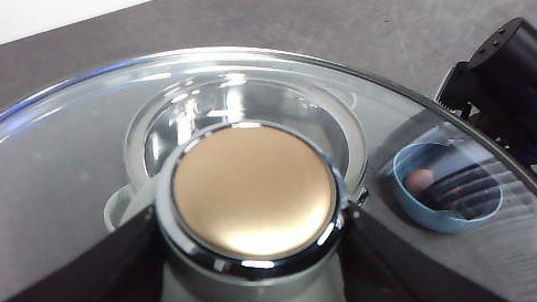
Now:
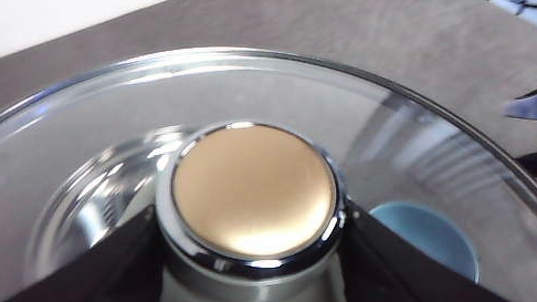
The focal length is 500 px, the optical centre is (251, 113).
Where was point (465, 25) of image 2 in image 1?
[523, 2]
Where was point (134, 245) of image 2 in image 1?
on the gripper
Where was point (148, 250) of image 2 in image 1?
on the gripper
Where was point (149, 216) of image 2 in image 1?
on the gripper
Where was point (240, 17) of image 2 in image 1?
out of view
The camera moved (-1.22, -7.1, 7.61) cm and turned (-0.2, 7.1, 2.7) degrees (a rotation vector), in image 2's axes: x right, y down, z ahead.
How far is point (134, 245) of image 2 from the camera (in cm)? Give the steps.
Match in image 1: it moves with the camera, so can't triangulate
Depth: about 10.3 cm
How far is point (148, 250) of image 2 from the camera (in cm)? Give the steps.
Match in image 1: it moves with the camera, so can't triangulate
Depth: about 10.8 cm
